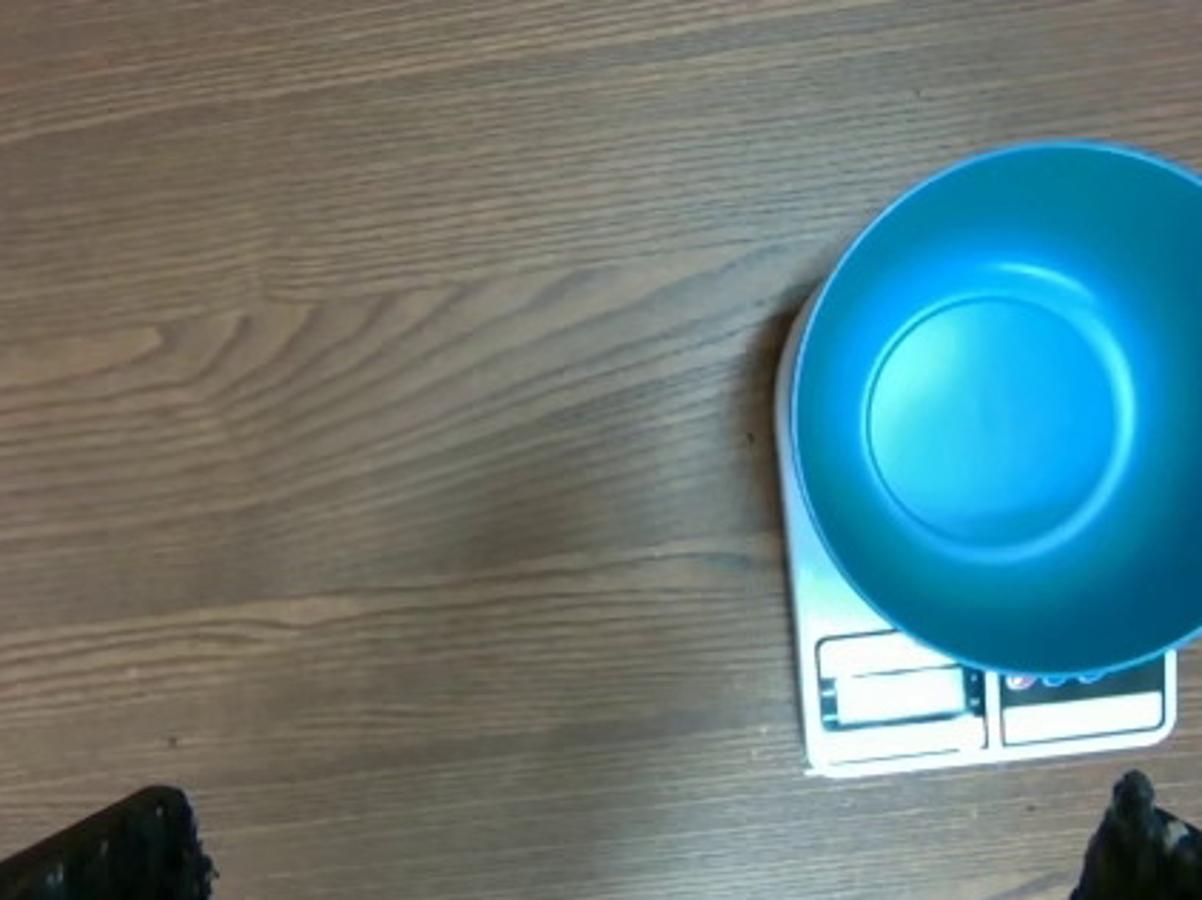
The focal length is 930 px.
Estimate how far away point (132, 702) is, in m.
0.40
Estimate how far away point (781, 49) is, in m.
0.38
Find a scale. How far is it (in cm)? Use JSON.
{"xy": [904, 713], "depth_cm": 38.0}
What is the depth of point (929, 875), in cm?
40.0
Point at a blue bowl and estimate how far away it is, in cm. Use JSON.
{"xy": [1063, 371], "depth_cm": 35.6}
